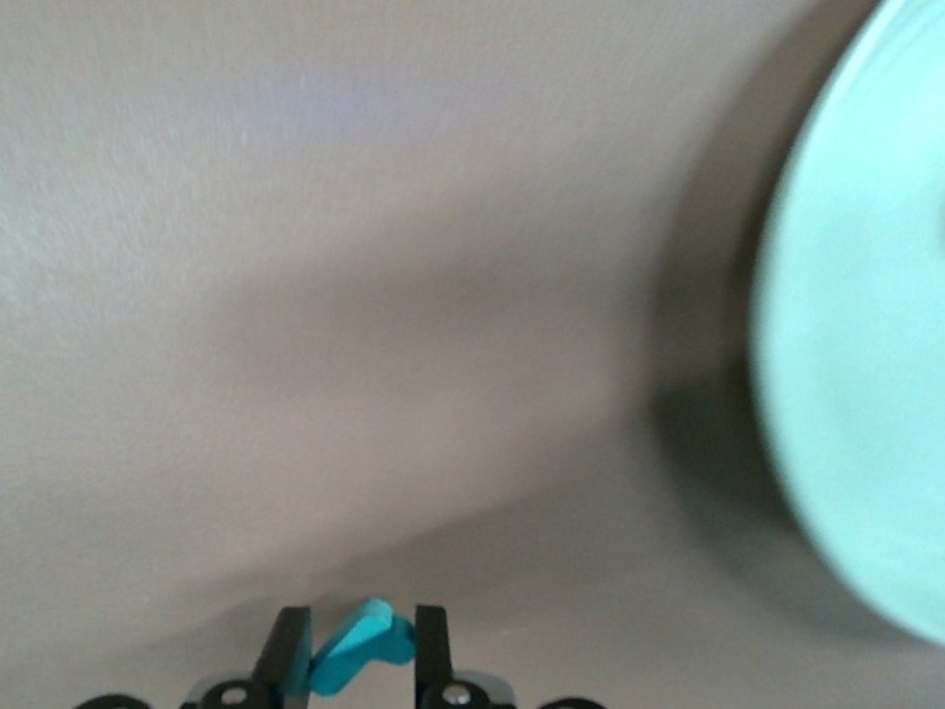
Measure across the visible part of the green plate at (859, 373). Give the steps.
Actual size ≈ 12.3 cm
Edges: (846, 51), (846, 586)
Size in pixels = 586 - 51 = 535 px
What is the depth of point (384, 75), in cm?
15.3
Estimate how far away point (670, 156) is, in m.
0.162
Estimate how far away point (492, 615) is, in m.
0.188
